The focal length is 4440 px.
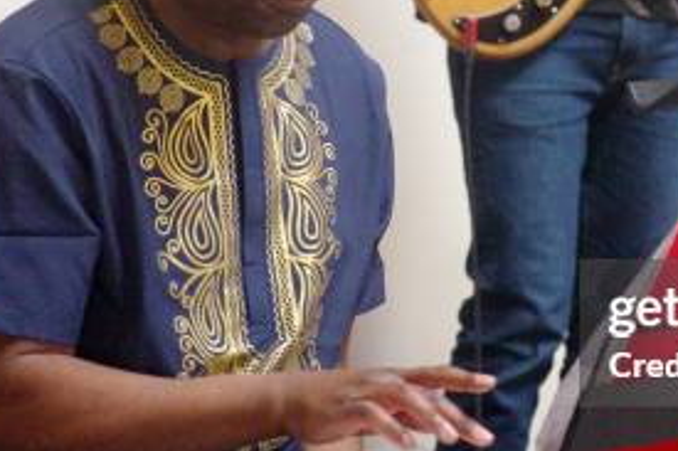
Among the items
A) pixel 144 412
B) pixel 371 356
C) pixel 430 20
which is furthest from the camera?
pixel 371 356

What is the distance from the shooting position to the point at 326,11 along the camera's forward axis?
8.03 m

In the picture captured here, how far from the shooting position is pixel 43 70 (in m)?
3.67

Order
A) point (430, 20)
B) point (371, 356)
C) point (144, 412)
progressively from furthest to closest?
1. point (371, 356)
2. point (430, 20)
3. point (144, 412)

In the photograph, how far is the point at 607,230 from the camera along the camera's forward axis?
6003 mm

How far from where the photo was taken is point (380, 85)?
14.0ft

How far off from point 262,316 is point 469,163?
71.9 inches

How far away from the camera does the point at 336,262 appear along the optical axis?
159 inches

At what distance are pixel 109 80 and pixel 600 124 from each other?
7.54 feet

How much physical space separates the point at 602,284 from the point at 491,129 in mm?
1446

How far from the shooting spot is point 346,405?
3215mm

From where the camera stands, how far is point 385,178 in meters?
4.22

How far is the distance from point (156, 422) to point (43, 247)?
0.58 feet

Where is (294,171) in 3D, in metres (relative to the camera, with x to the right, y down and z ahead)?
(-0.04, -0.05, 3.97)

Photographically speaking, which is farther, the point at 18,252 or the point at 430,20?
the point at 430,20

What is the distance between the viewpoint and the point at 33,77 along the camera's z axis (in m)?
3.65

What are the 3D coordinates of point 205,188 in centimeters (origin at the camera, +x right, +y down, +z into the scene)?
(-11, -3, 383)

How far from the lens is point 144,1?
386 cm

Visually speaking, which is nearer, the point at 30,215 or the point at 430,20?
the point at 30,215

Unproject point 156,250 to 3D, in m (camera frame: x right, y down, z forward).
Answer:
(-0.15, 0.02, 3.74)

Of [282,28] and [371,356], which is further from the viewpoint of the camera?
[371,356]

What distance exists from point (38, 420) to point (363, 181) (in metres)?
0.67

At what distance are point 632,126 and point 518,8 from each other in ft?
0.90
